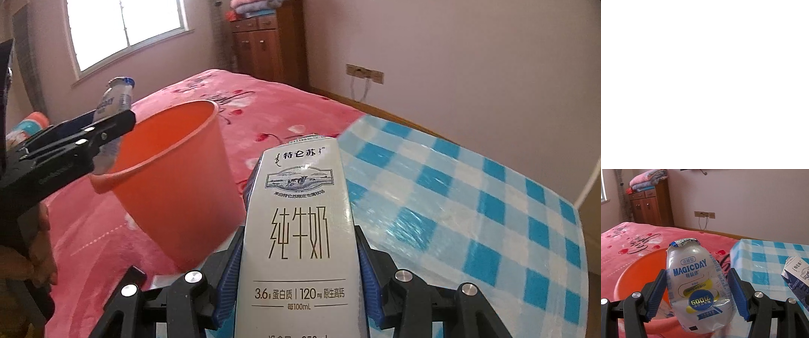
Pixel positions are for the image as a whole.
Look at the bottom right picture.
Q: Which of these two is further from the camera: point (788, 254), point (634, 267)?
(1) point (788, 254)
(2) point (634, 267)
A: (1) point (788, 254)
Q: How far away does the crumpled yogurt bottle at (699, 285) sit from the point where this was shot?
(1) 4 inches
(2) 7 inches
(3) 13 inches
A: (1) 4 inches
Q: Along the viewing direction, how far away is point (681, 245)?
(1) 5 inches
(2) 7 inches
(3) 12 inches
A: (1) 5 inches
Q: How far into the scene is point (672, 231), counting from the camera?
(1) 36 inches
(2) 17 inches
A: (1) 36 inches
Q: Between point (742, 173) and point (719, 325), which is further from where the shot was taken?
(1) point (719, 325)
(2) point (742, 173)
A: (2) point (742, 173)
Q: Is point (624, 188) out past 40 inches from the camera?
(1) No
(2) Yes
A: (2) Yes
